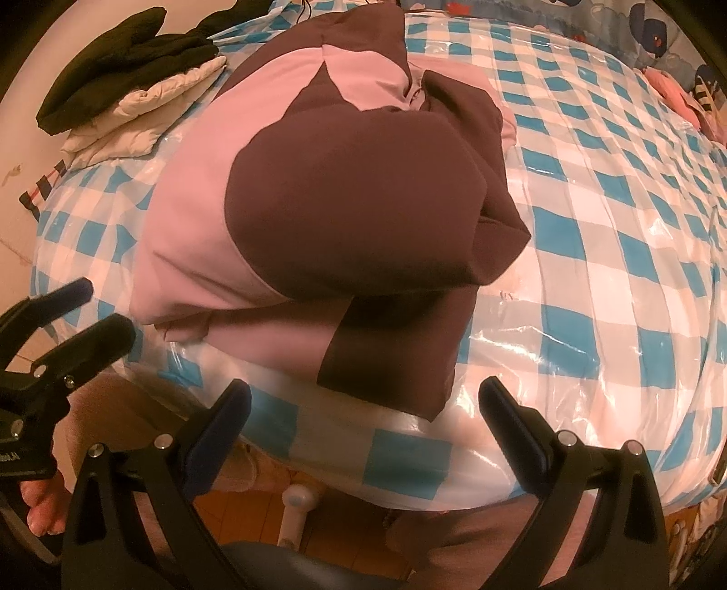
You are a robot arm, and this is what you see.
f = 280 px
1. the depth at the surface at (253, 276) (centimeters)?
9.8 cm or so.
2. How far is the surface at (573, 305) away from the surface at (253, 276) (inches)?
About 9.4 in apart.
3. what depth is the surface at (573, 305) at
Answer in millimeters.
Somewhere near 190 mm.
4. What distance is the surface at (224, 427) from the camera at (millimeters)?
Maybe 81 mm.
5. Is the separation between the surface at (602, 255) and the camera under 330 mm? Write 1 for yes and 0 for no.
1
